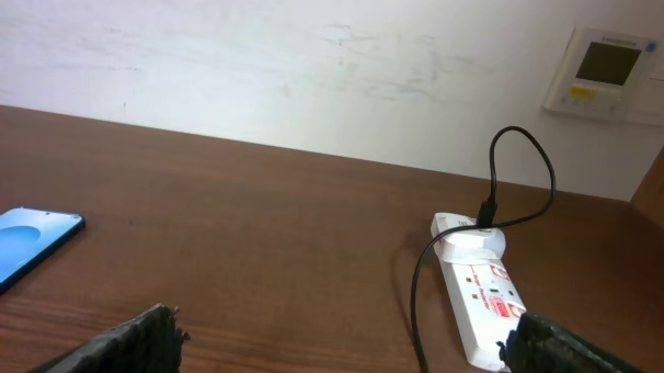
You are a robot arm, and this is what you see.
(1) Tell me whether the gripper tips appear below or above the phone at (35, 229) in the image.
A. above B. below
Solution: B
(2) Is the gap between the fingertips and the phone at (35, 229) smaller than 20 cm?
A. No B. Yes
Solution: A
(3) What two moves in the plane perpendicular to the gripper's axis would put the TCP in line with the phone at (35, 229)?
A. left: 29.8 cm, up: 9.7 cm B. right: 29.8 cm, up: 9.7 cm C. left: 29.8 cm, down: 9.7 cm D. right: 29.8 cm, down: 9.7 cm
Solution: C
